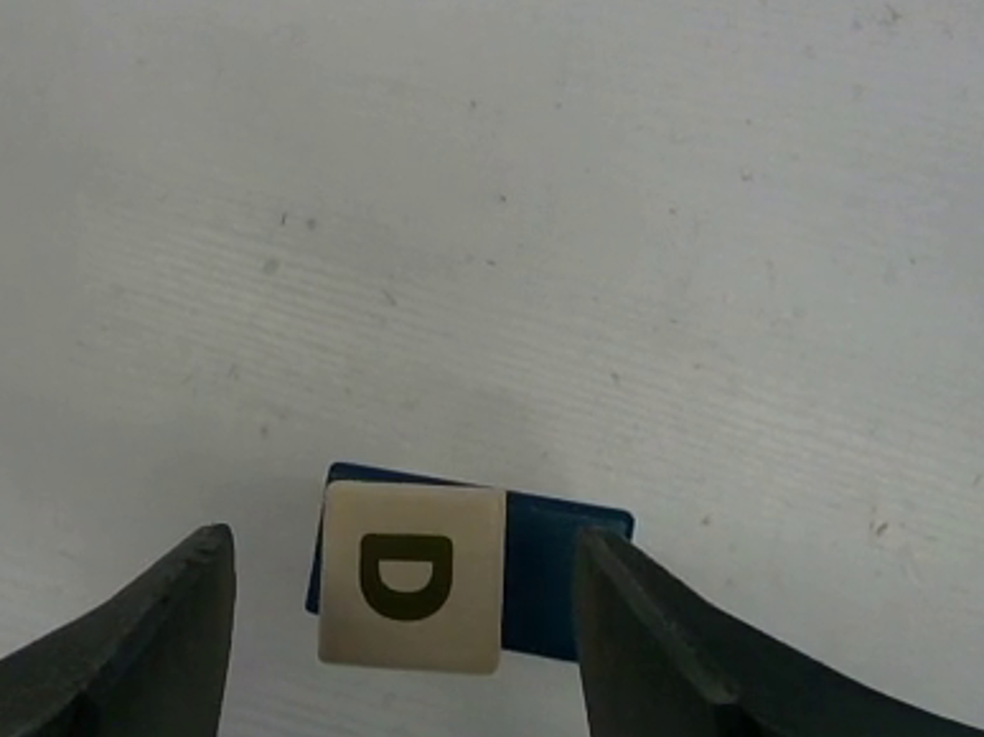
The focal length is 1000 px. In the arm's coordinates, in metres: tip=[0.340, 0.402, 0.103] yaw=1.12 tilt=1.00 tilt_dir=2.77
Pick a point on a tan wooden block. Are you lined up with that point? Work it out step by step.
Tan wooden block: at (410, 588)
Spot straight below the gripper: (416, 532)
Offset right in the image ≈ -0.001 m
Offset up in the image ≈ -0.008 m
Image right, in the arm's axes = (cos(yaw), sin(yaw)) = (cos(1.12), sin(1.12)) = (0.436, 0.900)
Image up, in the arm's axes = (-sin(yaw), cos(yaw)) = (-0.900, 0.436)
Move = offset right · image right + offset up · image up = -0.001 · (0.436, 0.900) + (-0.008) · (-0.900, 0.436) = (0.007, -0.004) m
Goal = tip + move = (0.340, 0.402) + (0.007, -0.004) = (0.347, 0.398) m
Length of the move = √(0.007² + (-0.004)²) = 0.008 m
Lined up (within 0.02 m)? 0.008 < 0.02, so yes
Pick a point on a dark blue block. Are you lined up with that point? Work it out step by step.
Dark blue block: at (540, 567)
Spot straight below the gripper: (416, 532)
Offset right in the image ≈ 0.020 m
Offset up in the image ≈ -0.006 m
Image right, in the arm's axes = (cos(yaw), sin(yaw)) = (cos(1.12), sin(1.12)) = (0.436, 0.900)
Image up, in the arm's axes = (-sin(yaw), cos(yaw)) = (-0.900, 0.436)
Move = offset right · image right + offset up · image up = 0.020 · (0.436, 0.900) + (-0.006) · (-0.900, 0.436) = (0.014, 0.015) m
Goal = tip + move = (0.340, 0.402) + (0.014, 0.015) = (0.354, 0.417) m
Length of the move = √(0.014² + 0.015²) = 0.021 m
Lined up (within 0.02 m)? 0.021 ≥ 0.02, so no
